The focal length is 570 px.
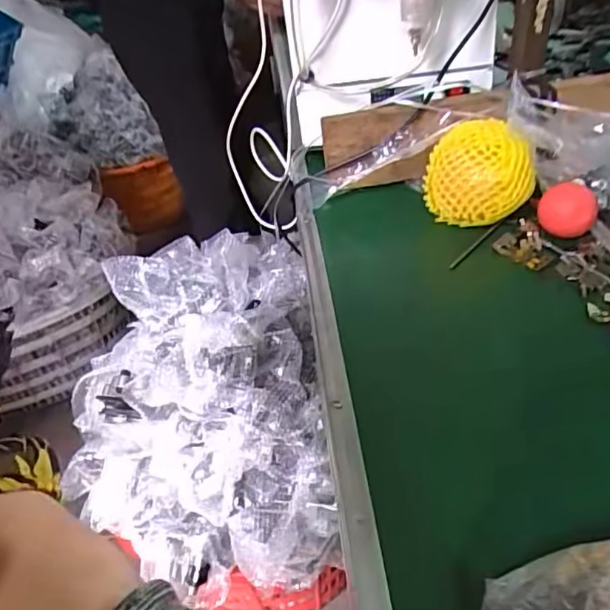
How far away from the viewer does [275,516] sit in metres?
0.712

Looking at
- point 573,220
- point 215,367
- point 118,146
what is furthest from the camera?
point 118,146

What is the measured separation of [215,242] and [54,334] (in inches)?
25.91

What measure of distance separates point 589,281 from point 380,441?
22.4cm

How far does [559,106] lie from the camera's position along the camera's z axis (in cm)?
57.7

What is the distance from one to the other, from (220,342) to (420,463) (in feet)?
1.054

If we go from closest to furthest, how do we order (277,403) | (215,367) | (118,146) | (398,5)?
1. (398,5)
2. (215,367)
3. (277,403)
4. (118,146)

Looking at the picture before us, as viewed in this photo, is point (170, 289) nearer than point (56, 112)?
Yes

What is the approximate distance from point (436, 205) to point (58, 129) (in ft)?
6.212

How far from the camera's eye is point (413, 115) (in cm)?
58.9

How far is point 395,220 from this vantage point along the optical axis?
2.071 feet

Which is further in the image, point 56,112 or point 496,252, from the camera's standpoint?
point 56,112

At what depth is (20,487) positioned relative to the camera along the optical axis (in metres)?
0.249

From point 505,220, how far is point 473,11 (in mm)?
218

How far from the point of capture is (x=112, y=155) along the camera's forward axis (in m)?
2.010

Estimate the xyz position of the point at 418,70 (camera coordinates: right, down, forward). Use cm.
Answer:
(12.8, -26.3, 63.7)

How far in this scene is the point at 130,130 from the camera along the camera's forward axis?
2.016m

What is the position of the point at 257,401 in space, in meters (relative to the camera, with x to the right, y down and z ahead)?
(-0.061, 0.123, 0.720)

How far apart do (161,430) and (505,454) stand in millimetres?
454

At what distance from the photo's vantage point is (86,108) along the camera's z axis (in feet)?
6.579

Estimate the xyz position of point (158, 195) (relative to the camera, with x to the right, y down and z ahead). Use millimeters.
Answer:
(-536, -401, 2069)

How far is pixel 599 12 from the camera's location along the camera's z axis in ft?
3.784

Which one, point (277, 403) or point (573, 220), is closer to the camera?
point (573, 220)
